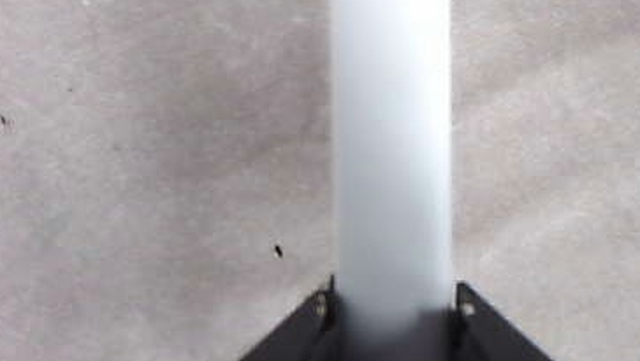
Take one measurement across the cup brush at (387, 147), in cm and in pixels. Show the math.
Physical size ≈ 1.7 cm
Opposite edges: (332, 148), (450, 147)
Size in the image = √((450 - 332)² + (148 - 147)²) = 118 px
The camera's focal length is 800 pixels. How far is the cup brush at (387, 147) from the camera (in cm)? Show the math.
Depth = focal length × physical size / size in the image = 800 × 1.7 / 118 = 11.5 cm
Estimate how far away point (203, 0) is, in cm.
35.1
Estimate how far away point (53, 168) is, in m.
0.320
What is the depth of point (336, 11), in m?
0.115
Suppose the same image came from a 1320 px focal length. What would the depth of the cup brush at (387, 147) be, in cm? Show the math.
Depth = focal length × physical size / size in the image = 1320 × 1.7 / 118 = 19.0 cm
